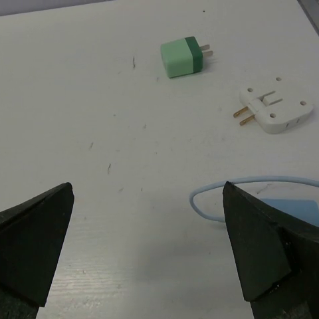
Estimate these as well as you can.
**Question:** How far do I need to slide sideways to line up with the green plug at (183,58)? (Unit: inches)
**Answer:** About 1.4 inches right, I think.

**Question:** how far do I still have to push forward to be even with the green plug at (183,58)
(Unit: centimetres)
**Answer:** That'd be 20.4 centimetres.

